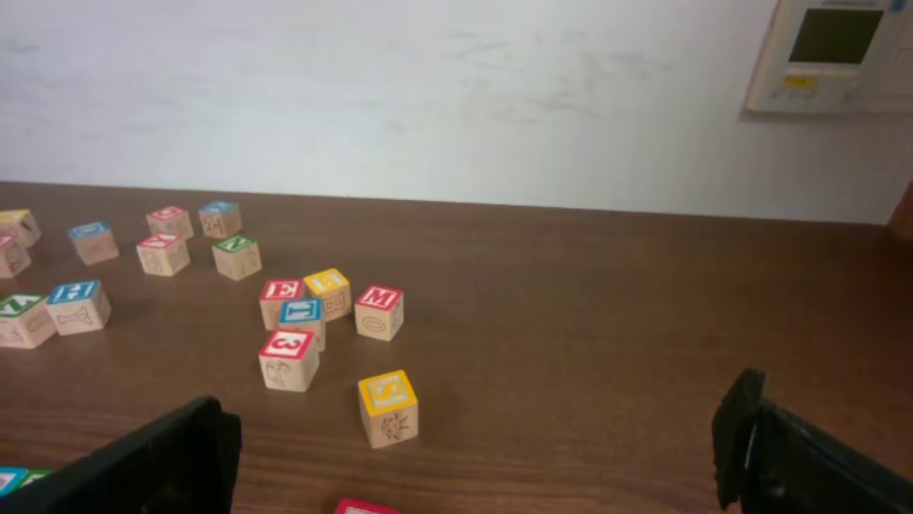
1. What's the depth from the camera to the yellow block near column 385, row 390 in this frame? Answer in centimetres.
28.8 centimetres
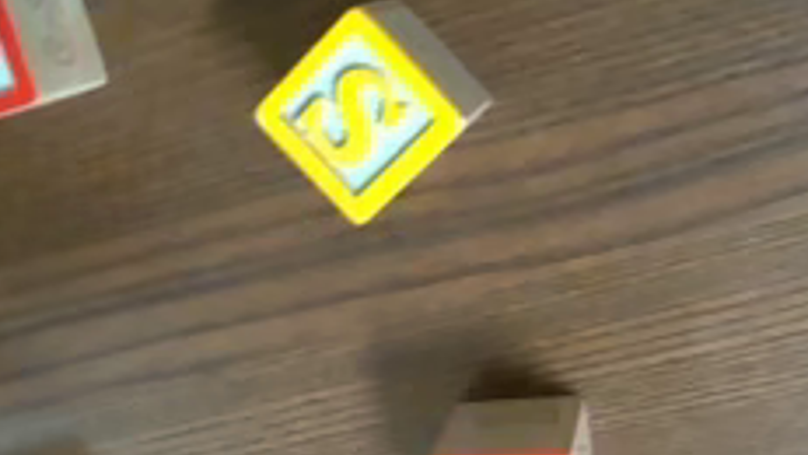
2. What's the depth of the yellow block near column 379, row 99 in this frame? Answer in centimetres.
21.5 centimetres
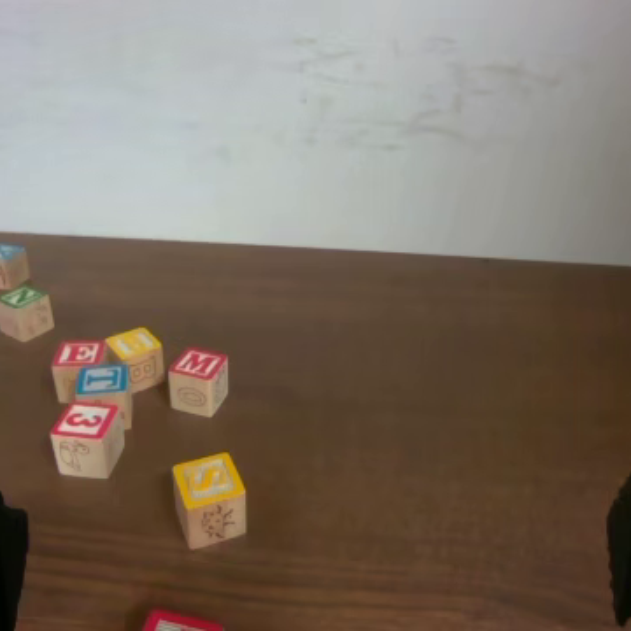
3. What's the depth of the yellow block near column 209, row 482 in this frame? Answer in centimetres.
28.4 centimetres
